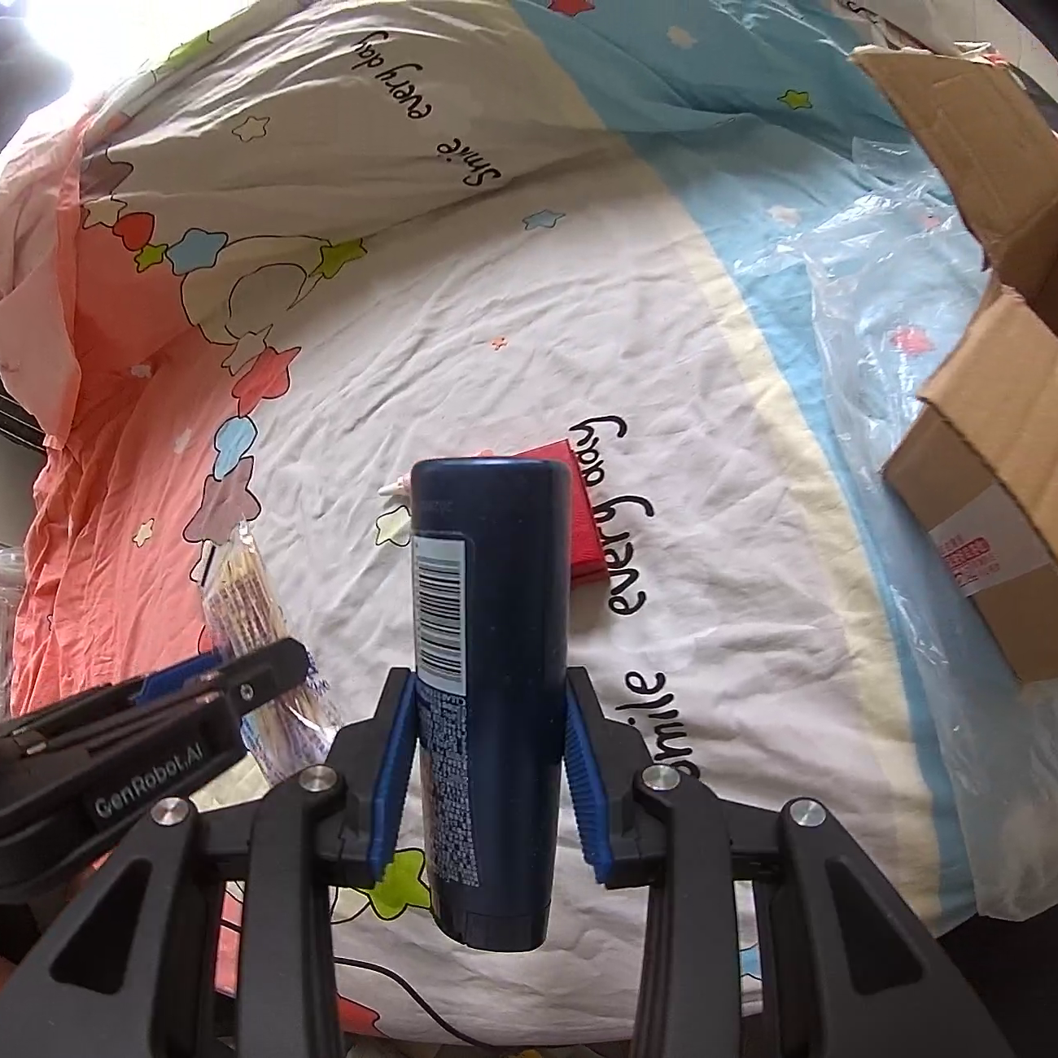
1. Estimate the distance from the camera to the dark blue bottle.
3.7 in
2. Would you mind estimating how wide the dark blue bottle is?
1.2 in
